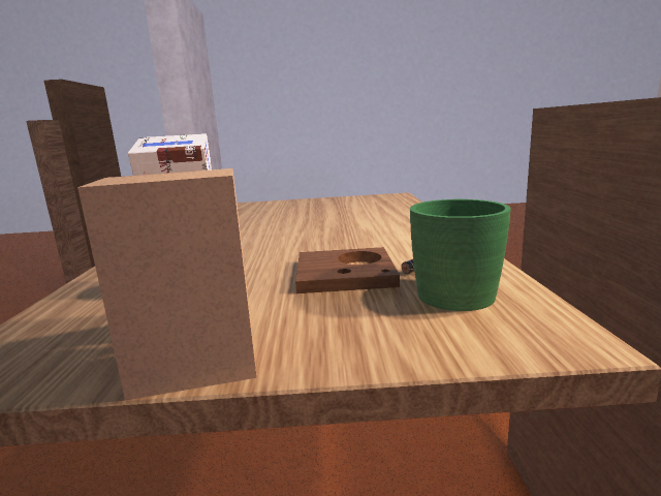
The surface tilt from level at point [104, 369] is 0 degrees.
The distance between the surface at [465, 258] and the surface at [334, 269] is 15.9 cm.
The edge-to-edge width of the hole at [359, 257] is 5.4 cm.
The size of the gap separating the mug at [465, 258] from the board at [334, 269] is 2.0 cm.
